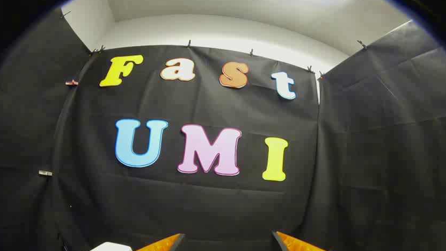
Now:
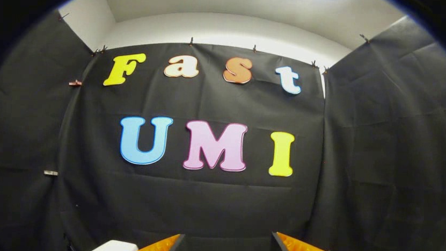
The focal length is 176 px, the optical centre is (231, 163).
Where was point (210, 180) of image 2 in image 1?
[204, 184]
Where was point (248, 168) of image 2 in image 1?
[242, 172]
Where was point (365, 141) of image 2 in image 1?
[358, 147]
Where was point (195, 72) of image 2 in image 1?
[192, 75]
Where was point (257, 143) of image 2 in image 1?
[251, 148]
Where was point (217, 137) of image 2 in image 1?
[211, 142]
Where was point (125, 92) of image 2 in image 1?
[121, 94]
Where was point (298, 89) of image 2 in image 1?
[293, 94]
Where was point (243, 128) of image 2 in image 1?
[238, 132]
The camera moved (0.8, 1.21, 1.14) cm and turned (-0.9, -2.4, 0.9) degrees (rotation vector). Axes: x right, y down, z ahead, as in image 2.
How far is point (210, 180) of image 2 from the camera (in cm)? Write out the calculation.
In image 1: (204, 184)
Lens distortion: small
Corrected for the turn = (204, 184) rotated by (0.9, 2.4, -0.9) degrees = (212, 181)
Parallax in x = 212 − 210 = 2 px, too small to triangulate
Depth by eye ≈ 96.4 cm
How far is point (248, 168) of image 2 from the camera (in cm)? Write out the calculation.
In image 1: (242, 172)
Lens distortion: small
Corrected for the turn = (242, 172) rotated by (0.9, 2.4, -0.9) degrees = (250, 169)
Parallax in x = 250 − 248 = 2 px, too small to triangulate
Depth by eye ≈ 101.7 cm
